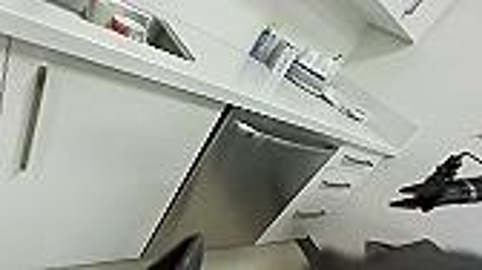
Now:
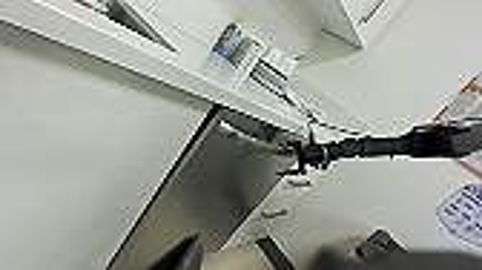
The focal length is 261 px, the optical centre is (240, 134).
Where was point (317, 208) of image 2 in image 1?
[359, 211]
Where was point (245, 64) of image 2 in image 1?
[279, 67]
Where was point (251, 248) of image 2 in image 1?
[290, 247]
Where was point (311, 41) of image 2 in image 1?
[356, 37]
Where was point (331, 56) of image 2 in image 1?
[378, 52]
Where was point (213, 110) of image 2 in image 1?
[226, 110]
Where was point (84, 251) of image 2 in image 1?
[130, 225]
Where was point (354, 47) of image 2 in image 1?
[404, 41]
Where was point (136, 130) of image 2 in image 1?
[161, 127]
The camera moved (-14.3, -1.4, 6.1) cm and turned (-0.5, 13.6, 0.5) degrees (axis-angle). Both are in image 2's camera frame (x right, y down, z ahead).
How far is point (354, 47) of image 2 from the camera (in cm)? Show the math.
Match in image 1: (404, 41)
Lens distortion: small
Without the rotation = (404, 41) rotated by (0.5, -13.6, -0.5) degrees = (327, 47)
Disparity in x = 327 - 354 = -27 px
Pixels from centre = 327 - 240 = 87 px
Depth = (focal length * move right - pixels from centre * move ahead) / disparity = (261 * (-14.3) - 87 * 6.1) / (-27) = (-3732.3 - 530.7) / (-27) = -4263 / (-27) = 157.9 cm
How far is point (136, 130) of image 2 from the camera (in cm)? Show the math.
Match in image 1: (161, 127)
Lens distortion: small
Without the rotation = (161, 127) rotated by (0.5, -13.6, -0.5) degrees = (87, 125)
Disparity in x = 87 - 136 = -49 px
Pixels from centre = 87 - 240 = -153 px
Depth = (focal length * move right - pixels from centre * move ahead) / disparity = (261 * (-14.3) - (-153) * 6.1) / (-49) = (-3732.3 - (-933.3)) / (-49) = -2799 / (-49) = 57.1 cm
